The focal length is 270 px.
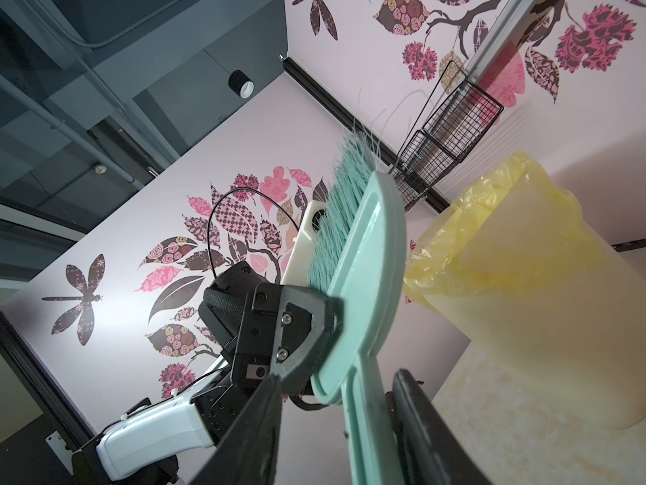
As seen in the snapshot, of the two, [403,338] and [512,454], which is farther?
[403,338]

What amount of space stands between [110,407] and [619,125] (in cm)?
115.2

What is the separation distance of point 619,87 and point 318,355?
56.6cm

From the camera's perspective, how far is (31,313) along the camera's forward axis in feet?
2.380

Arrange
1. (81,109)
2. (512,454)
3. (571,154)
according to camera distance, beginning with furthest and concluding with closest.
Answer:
(81,109), (571,154), (512,454)

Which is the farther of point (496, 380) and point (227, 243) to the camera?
point (227, 243)

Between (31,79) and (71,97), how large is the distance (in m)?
0.198

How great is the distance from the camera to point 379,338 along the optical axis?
104 millimetres

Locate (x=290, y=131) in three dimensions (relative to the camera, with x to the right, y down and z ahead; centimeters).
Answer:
(-10.3, -33.7, 86.6)

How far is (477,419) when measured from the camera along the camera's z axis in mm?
498

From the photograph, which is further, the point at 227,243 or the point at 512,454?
the point at 227,243

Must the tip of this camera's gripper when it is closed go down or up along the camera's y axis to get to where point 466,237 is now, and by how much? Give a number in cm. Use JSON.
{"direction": "up", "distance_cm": 5.3}

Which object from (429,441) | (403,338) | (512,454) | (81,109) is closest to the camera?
(429,441)

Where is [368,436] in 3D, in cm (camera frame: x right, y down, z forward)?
(1.4, 5.6, 8.6)

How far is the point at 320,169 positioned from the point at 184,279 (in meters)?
0.486

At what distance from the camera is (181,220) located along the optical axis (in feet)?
2.590

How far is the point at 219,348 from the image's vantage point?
2.408 feet

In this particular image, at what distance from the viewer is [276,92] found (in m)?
0.889

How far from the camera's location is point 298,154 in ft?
2.797

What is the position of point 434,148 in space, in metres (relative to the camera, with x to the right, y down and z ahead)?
(0.282, -0.223, 0.662)

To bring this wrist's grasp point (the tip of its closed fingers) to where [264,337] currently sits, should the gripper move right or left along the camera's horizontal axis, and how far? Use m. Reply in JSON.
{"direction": "left", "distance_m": 0.046}

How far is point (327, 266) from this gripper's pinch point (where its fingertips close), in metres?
0.084

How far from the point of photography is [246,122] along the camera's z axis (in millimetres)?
858

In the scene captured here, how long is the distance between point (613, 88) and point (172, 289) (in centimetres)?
98.0

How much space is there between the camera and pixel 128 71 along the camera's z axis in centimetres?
189.5

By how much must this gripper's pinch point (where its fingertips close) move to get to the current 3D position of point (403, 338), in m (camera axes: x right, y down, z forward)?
(0.224, 0.205, 0.669)

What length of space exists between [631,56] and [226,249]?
864 mm
